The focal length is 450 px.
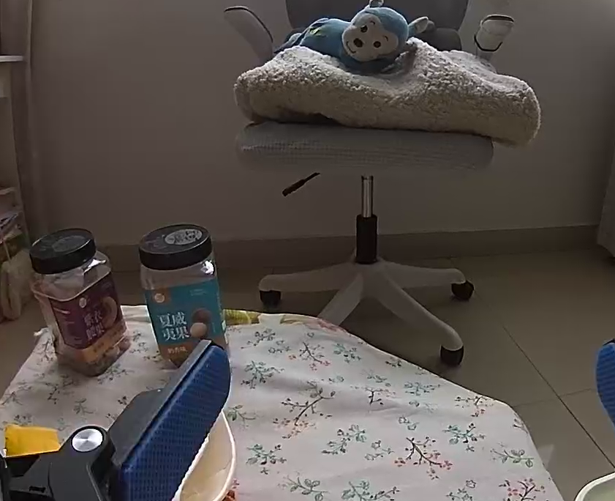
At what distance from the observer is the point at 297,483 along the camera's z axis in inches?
15.14

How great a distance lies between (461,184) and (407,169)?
75.8cm

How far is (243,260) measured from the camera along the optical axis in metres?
1.483

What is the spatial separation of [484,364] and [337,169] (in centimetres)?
54.3

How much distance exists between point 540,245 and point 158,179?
135.0 centimetres

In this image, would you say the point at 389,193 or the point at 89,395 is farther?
the point at 389,193

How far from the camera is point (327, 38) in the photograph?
81.6cm

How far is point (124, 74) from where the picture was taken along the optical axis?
126.7 cm

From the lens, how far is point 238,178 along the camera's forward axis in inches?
55.28

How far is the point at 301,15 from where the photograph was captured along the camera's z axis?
107.4 centimetres

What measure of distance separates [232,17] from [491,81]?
55.6cm

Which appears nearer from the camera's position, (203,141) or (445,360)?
(445,360)

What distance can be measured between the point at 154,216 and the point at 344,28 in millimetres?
917

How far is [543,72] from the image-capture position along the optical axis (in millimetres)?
1274

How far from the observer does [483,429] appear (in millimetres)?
420

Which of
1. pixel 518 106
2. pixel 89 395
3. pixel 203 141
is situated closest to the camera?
pixel 89 395

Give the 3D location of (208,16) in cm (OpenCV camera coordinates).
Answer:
(-33.5, -68.5, 121.8)

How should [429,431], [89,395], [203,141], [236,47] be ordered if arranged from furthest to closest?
[203,141], [236,47], [89,395], [429,431]

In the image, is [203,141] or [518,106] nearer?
[518,106]

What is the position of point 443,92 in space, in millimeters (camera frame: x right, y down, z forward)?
(217, -261, 688)

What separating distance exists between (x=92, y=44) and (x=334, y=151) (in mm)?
1011

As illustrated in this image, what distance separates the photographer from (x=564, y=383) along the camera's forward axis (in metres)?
0.827

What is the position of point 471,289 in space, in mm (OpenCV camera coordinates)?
(455, 114, 1207)
